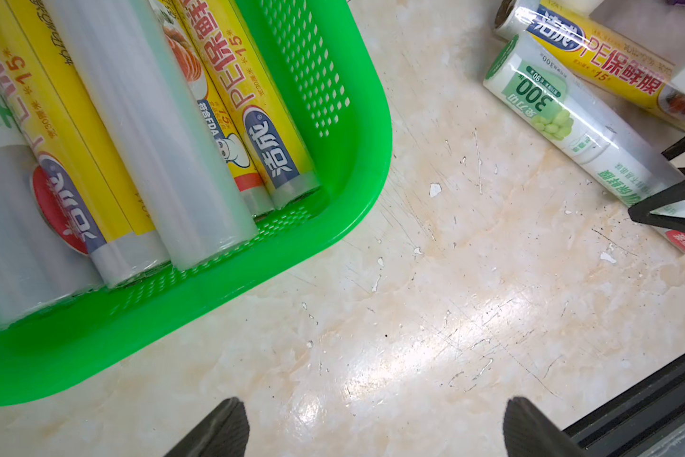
pre-approach end effector alignment for the green basket at x=356, y=172 ... 0.9 cm to the left, 3.6 cm up
the green basket at x=356, y=172 forward distance from tips along the approach axis ... 12.1 cm
